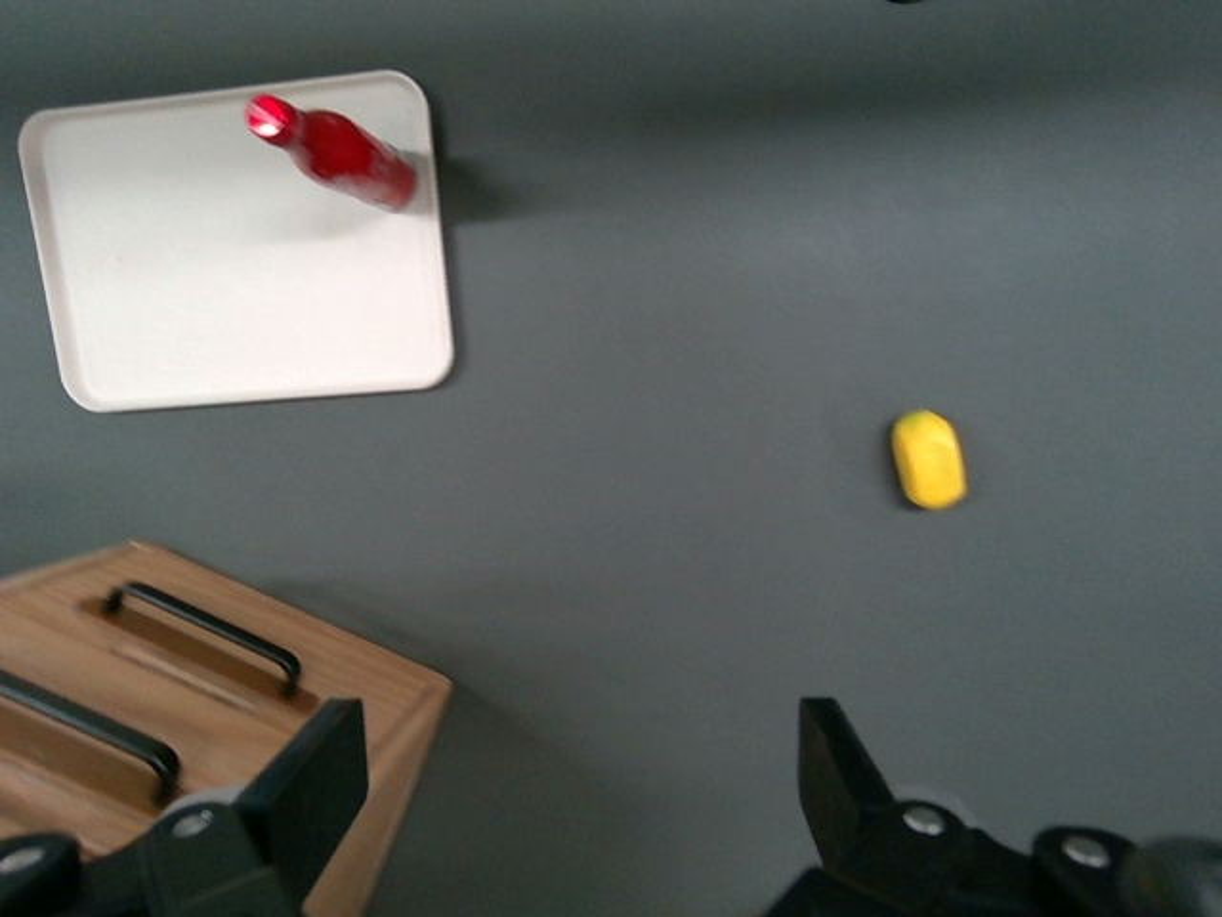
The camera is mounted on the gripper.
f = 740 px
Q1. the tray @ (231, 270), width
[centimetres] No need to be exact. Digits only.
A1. 27

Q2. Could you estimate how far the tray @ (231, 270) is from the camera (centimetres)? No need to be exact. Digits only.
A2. 66

